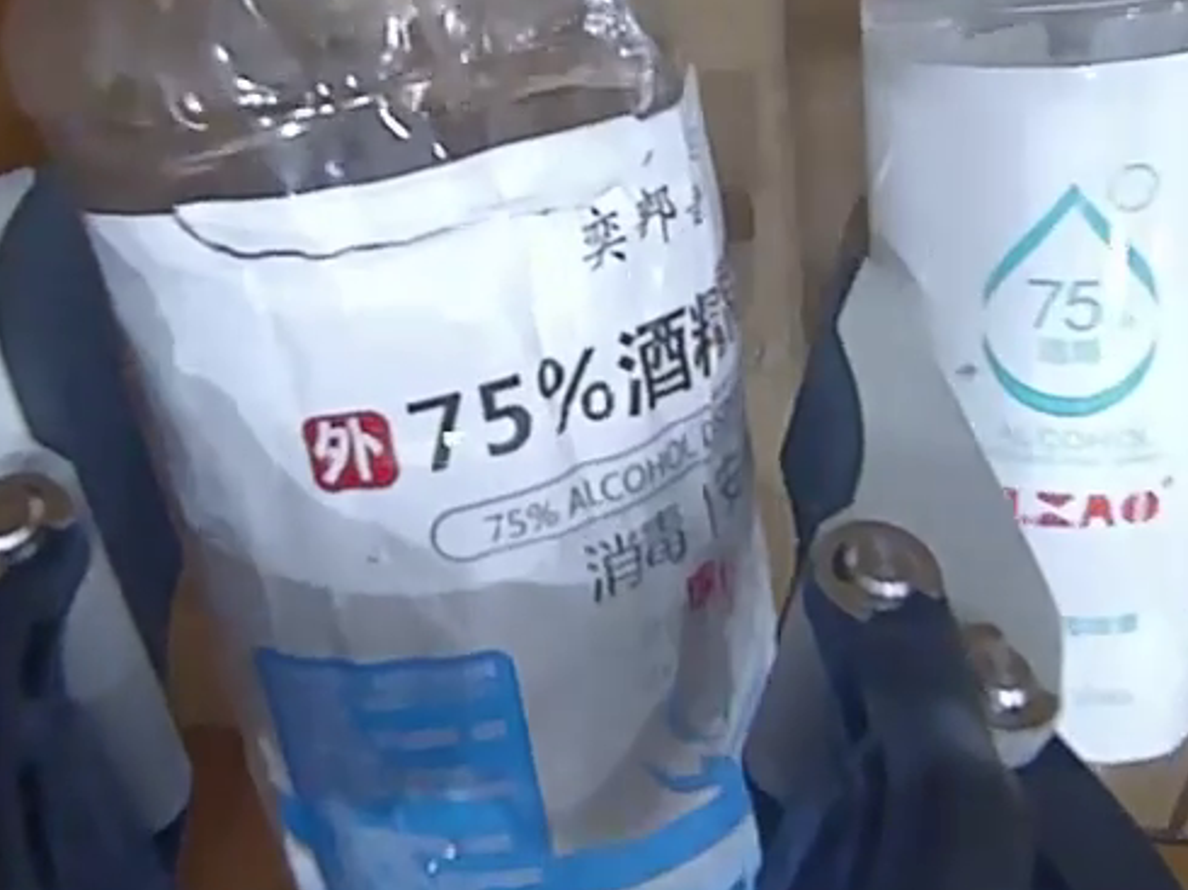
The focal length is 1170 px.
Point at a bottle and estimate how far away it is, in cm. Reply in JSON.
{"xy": [343, 56], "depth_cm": 9.2}
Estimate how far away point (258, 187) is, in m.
0.095
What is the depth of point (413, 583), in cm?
10.5
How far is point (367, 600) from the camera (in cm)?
10.6
